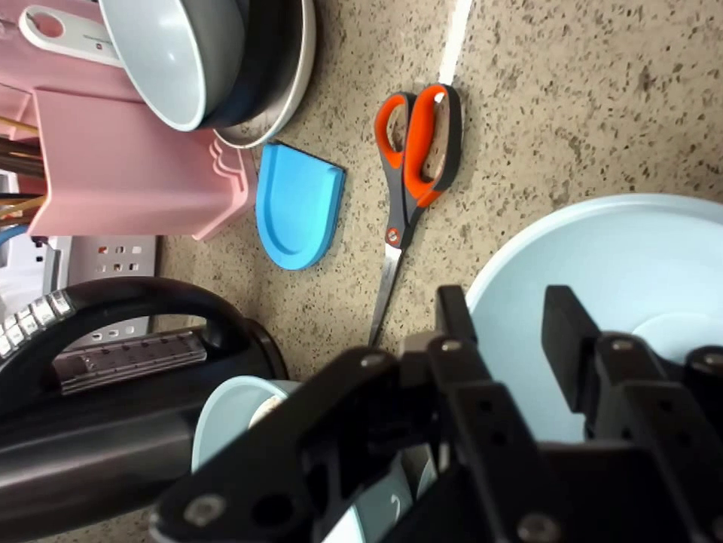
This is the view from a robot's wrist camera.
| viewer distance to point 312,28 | 43.5 cm |
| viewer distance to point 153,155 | 51.0 cm |
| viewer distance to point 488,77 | 34.2 cm |
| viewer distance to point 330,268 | 47.1 cm |
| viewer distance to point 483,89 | 34.6 cm |
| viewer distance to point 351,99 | 43.8 cm |
